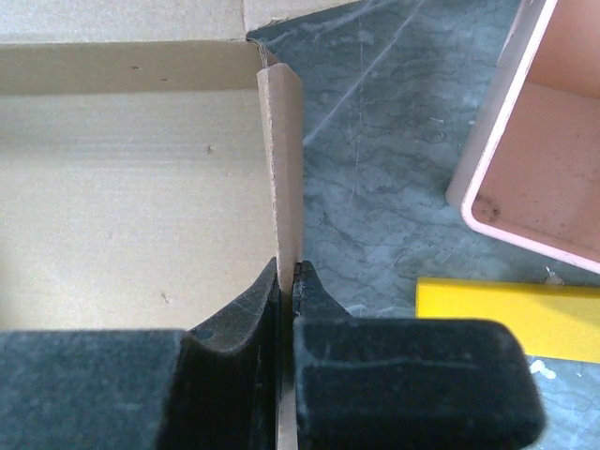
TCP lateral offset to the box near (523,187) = Right 98 mm.
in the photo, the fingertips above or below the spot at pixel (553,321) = Above.
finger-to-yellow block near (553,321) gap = 109 mm.
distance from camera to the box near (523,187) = 161 mm.
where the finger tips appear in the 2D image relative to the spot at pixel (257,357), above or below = Above.
